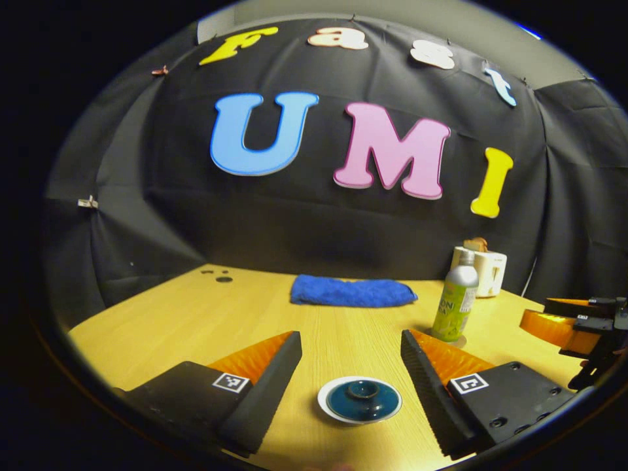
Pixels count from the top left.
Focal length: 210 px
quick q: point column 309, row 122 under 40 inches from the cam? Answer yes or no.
yes
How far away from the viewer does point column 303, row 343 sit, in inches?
12.6 inches
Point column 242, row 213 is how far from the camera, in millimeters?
640 millimeters
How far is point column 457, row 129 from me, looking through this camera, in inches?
20.9 inches
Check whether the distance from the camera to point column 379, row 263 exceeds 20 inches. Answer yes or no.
yes
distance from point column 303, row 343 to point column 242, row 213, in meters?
0.480 meters
